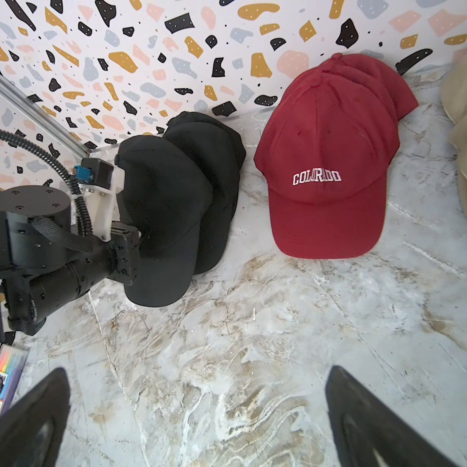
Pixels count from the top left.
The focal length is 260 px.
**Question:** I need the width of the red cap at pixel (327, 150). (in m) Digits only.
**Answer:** 0.187

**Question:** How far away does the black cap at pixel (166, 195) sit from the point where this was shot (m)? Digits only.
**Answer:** 0.416

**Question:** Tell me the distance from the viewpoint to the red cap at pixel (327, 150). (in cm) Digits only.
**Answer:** 36.4

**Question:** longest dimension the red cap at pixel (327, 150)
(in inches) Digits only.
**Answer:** 12.2

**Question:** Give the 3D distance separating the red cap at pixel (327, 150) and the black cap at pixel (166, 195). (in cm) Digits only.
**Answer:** 24.2

